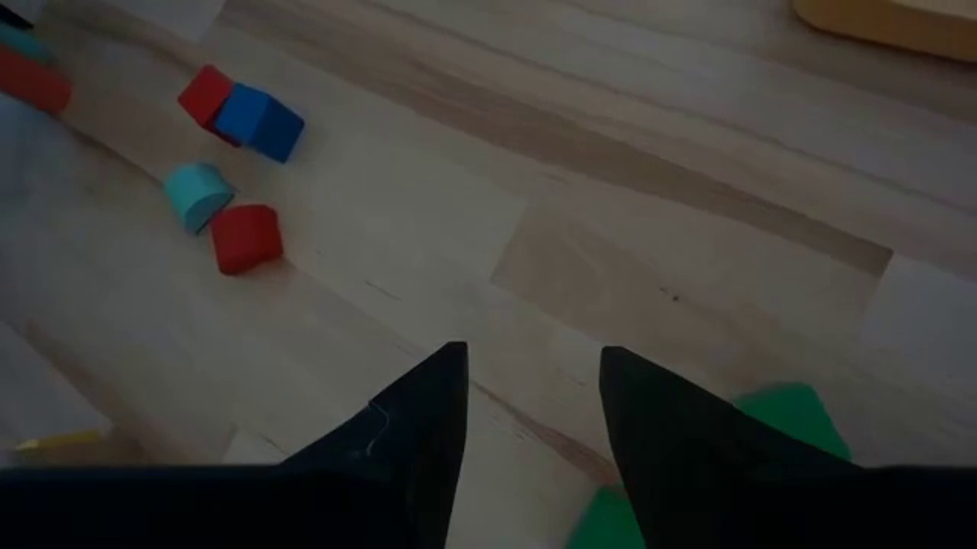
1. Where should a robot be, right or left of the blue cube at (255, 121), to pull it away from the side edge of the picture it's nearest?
right
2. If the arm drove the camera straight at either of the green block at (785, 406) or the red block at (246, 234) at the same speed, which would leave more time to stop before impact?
the red block
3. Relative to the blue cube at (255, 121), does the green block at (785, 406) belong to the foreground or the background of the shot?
the foreground
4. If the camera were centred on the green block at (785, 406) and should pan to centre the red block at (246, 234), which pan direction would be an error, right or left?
right
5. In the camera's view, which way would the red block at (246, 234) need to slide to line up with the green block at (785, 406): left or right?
right
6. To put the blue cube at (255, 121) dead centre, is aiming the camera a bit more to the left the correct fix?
yes
